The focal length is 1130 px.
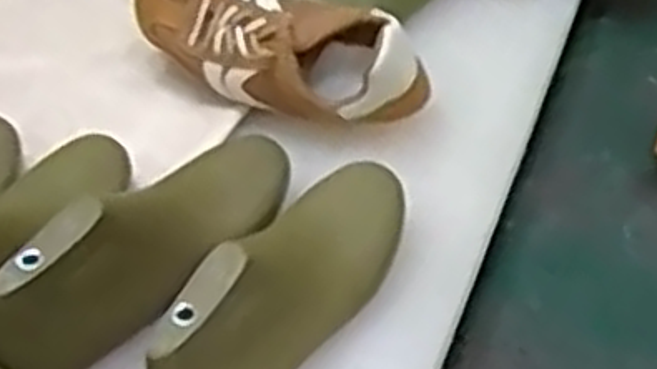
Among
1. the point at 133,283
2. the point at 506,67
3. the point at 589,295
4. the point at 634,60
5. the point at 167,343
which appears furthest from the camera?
the point at 634,60

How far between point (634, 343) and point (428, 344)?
16.8 cm

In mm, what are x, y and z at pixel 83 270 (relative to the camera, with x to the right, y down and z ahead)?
(-163, 57, 758)

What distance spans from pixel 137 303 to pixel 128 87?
12.71 inches

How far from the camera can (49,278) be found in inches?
29.29

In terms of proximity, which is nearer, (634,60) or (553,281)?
(553,281)

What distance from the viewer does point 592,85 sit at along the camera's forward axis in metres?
1.09

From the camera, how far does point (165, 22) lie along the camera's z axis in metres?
1.00

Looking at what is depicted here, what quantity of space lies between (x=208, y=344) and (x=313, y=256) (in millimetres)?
112

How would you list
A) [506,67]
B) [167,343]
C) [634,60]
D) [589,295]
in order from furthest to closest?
1. [634,60]
2. [506,67]
3. [589,295]
4. [167,343]

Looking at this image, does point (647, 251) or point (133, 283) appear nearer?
point (133, 283)

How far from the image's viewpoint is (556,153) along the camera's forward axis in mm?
1010

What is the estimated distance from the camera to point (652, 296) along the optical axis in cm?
87.9

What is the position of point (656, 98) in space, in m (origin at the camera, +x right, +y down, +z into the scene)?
(0.312, -0.082, 1.070)

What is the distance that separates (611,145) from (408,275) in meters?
0.29

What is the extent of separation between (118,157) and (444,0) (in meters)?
0.38

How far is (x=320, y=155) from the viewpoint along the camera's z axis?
35.77 inches

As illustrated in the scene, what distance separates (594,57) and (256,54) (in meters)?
0.37

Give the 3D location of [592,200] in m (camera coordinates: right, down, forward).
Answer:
(0.226, 0.013, 0.960)

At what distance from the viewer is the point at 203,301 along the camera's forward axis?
27.69 inches

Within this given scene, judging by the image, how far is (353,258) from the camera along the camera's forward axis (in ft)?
2.65

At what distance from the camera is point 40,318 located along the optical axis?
74.8 cm

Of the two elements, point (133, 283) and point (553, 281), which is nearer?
point (133, 283)
